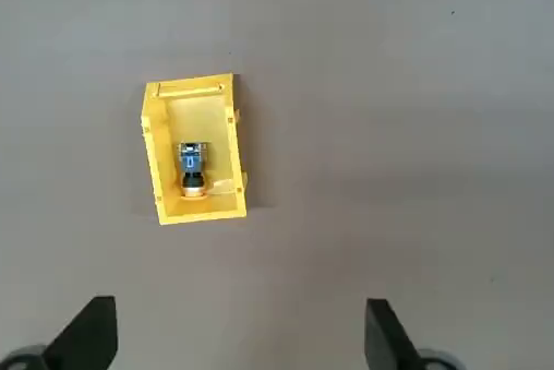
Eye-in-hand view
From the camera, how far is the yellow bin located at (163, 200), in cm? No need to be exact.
Around 53 centimetres
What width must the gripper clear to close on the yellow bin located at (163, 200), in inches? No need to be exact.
Around 4 inches
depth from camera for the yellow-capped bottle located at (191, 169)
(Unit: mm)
Around 561 millimetres
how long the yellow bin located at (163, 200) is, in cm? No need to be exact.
Around 19 centimetres
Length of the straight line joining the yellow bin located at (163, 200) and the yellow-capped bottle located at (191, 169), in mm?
Around 59 millimetres
